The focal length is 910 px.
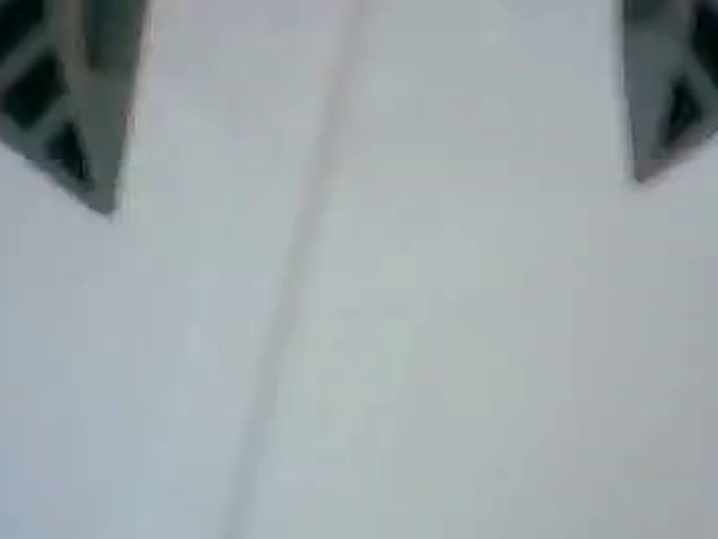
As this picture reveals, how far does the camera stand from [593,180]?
20.3 centimetres

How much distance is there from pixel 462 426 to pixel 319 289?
1.71 inches

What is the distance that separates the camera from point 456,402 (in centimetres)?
20.1

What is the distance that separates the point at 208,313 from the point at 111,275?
0.022 meters

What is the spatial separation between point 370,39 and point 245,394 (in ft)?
0.264

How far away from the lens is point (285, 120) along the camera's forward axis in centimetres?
19.9

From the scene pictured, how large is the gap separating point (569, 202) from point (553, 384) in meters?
0.039

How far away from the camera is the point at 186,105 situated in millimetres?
197

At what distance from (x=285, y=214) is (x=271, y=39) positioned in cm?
3.7

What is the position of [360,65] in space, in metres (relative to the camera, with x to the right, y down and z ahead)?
(0.000, -0.043, 0.200)

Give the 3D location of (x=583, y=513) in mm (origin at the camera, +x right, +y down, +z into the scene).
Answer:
(49, 54, 202)

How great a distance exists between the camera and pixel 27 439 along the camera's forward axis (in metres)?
0.194

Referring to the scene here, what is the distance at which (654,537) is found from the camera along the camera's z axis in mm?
203

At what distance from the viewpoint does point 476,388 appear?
20.1cm

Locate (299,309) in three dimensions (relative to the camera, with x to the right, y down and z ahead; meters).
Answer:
(-0.013, 0.009, 0.198)

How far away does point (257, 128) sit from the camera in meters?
0.198

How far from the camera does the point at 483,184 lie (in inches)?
7.94

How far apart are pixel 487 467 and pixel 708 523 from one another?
5.0cm
